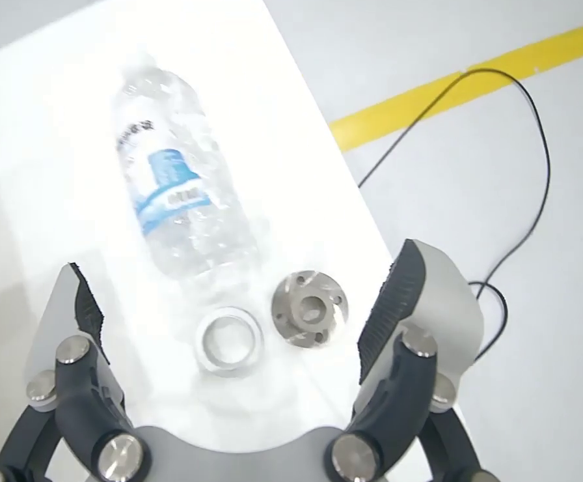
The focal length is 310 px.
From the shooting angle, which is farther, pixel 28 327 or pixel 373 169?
pixel 373 169

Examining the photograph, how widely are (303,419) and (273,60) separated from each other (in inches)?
11.45

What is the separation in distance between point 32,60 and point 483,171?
95.4 centimetres

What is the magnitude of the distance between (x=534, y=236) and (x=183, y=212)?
36.80 inches

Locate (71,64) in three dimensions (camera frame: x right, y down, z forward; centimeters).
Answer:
(-20.3, -16.2, 26.1)

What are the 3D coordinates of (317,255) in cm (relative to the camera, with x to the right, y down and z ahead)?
(1.9, 1.6, 24.7)

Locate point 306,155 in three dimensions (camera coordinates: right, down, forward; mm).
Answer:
(12, -64, 258)

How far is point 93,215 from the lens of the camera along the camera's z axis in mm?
244

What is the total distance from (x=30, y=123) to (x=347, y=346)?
0.332 meters

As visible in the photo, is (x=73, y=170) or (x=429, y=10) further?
(x=429, y=10)

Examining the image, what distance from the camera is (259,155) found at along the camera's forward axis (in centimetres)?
25.7

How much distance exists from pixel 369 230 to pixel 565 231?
86.4 cm

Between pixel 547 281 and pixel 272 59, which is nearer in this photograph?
pixel 272 59

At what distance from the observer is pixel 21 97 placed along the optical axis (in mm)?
254

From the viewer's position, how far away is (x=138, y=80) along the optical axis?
20.1cm

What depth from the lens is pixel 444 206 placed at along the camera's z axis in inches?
33.00

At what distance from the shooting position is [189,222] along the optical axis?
0.187 m

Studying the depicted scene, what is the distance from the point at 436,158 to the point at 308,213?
2.418ft

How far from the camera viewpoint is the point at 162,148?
0.192m

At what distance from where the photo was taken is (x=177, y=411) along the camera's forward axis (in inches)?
8.99

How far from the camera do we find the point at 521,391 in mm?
763
